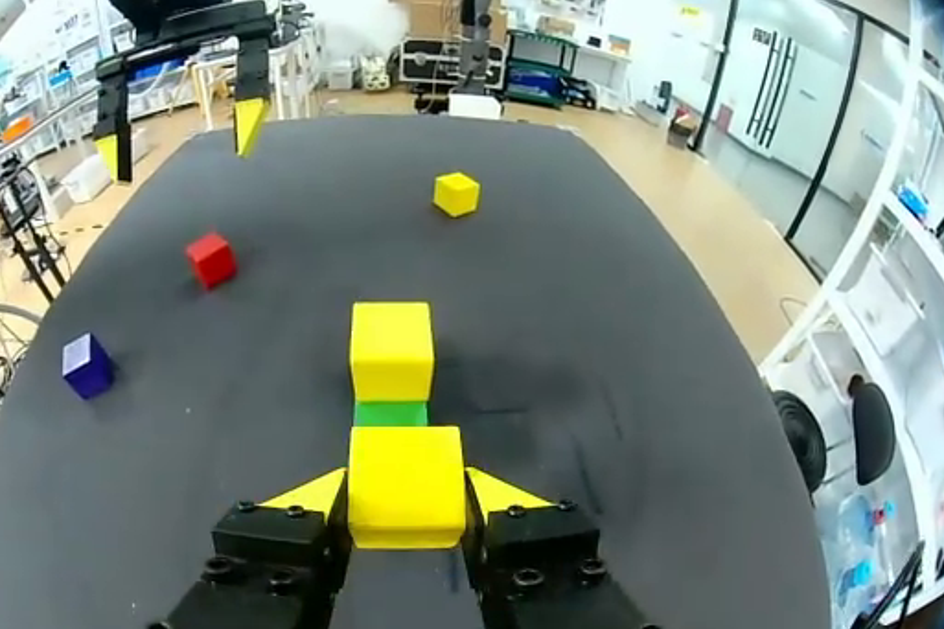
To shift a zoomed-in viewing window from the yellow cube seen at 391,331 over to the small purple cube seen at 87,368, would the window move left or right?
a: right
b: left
b: left
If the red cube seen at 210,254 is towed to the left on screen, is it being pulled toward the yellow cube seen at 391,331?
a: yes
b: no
b: no
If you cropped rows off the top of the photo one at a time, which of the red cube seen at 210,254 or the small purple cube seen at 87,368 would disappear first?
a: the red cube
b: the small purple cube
a: the red cube
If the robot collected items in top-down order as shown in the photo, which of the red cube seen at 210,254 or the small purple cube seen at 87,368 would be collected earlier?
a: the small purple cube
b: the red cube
b: the red cube
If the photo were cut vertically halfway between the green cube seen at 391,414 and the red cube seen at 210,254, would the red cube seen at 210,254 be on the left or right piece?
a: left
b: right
a: left
